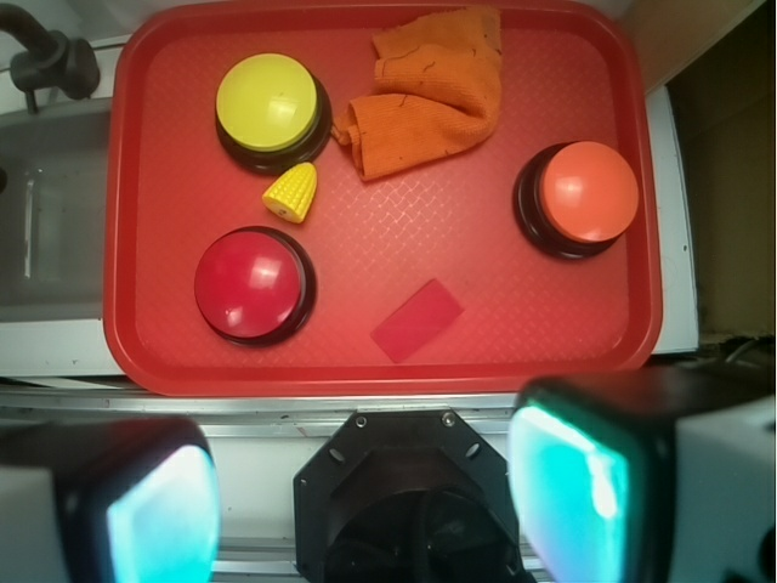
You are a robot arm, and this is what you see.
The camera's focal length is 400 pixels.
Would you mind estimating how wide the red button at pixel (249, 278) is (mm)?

74 millimeters

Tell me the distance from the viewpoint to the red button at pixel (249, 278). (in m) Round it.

0.26 meters

